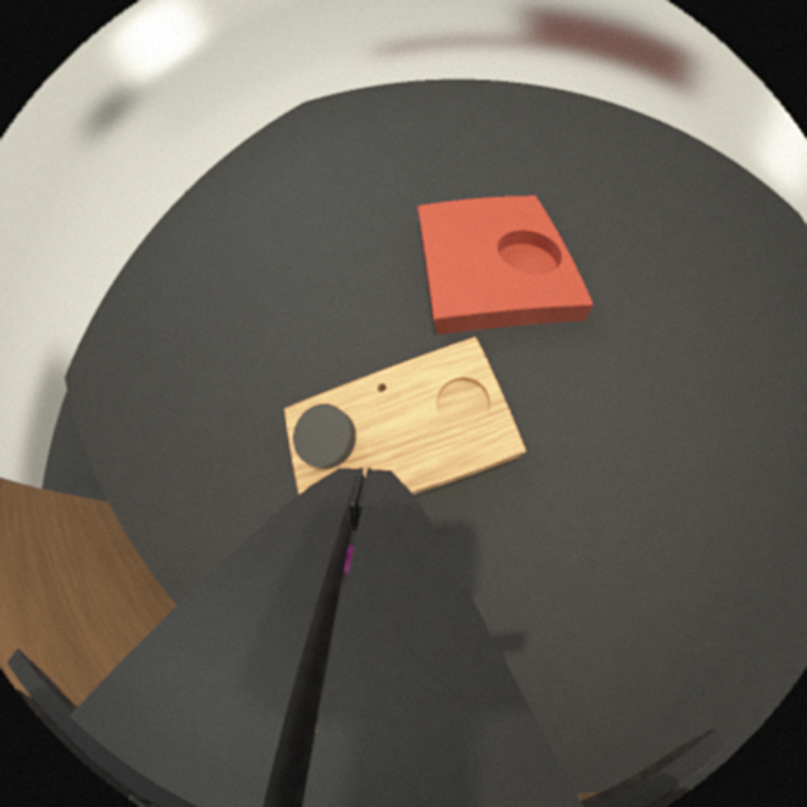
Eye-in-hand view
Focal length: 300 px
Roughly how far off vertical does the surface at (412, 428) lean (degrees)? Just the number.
90
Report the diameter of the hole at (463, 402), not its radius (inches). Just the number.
1.1
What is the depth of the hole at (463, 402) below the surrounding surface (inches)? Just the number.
0.2
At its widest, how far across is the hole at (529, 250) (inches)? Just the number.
1.8
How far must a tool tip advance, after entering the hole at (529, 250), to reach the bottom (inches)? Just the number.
0.6
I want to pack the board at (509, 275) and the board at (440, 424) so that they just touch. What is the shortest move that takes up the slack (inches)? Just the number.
0.6
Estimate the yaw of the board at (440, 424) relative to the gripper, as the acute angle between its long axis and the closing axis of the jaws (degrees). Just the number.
18
